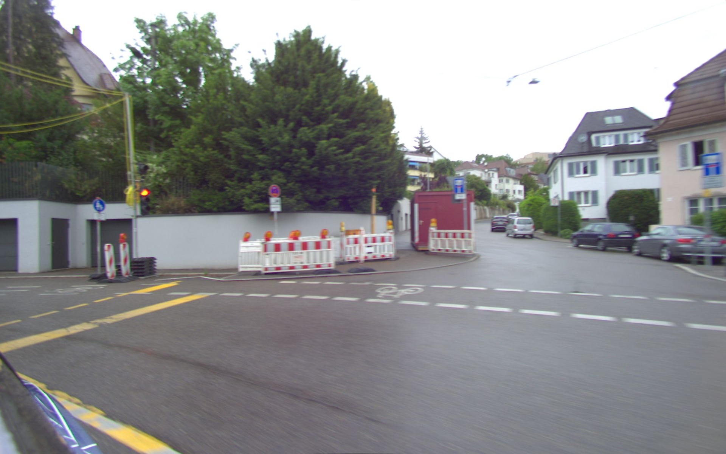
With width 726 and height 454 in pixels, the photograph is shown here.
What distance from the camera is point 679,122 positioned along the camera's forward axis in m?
21.1

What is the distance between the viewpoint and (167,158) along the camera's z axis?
15686 millimetres

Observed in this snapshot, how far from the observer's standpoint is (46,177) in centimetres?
1562

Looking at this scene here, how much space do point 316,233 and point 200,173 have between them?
494 cm

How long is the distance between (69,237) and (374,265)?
13.3 metres

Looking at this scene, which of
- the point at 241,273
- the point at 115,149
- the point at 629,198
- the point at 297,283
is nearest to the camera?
the point at 297,283

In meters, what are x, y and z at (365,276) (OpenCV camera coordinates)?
(0.22, 1.44, 11.05)

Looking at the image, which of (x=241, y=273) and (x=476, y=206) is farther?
(x=476, y=206)

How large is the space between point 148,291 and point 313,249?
4438 mm

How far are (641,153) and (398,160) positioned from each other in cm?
3134

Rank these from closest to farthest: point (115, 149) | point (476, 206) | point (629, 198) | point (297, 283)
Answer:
point (297, 283) < point (115, 149) < point (476, 206) < point (629, 198)

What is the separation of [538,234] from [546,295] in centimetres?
2958

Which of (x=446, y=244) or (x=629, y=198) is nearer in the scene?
(x=446, y=244)

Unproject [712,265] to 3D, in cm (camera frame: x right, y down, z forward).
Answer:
(1128, 121, 1197)

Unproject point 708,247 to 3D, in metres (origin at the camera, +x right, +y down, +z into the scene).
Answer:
(12.05, 0.72, 12.95)

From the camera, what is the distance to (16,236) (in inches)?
587

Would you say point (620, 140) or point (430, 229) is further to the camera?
point (620, 140)

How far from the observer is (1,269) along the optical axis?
15016mm

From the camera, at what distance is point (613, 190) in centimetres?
3683

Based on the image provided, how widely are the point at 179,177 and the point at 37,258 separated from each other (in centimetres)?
614

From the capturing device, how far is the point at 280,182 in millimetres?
13428

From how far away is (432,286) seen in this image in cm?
868

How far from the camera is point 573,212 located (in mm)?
30301
